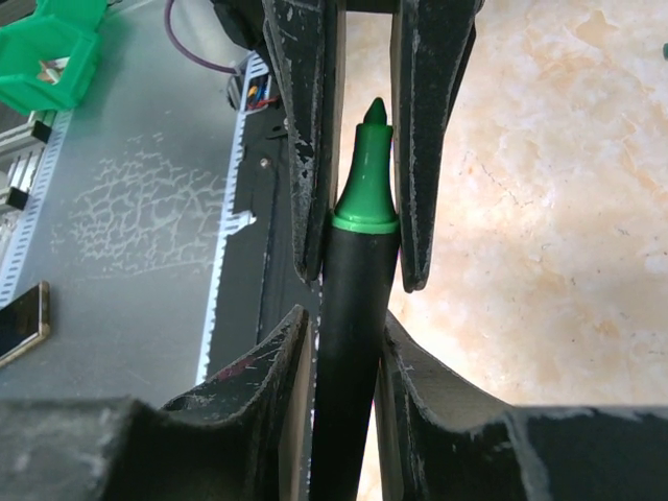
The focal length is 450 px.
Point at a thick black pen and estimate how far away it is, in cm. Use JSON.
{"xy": [363, 235], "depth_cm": 9.0}
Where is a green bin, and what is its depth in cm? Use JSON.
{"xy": [41, 39], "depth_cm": 72.7}
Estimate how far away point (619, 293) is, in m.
0.306
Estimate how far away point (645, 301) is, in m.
0.298
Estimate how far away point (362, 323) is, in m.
0.097
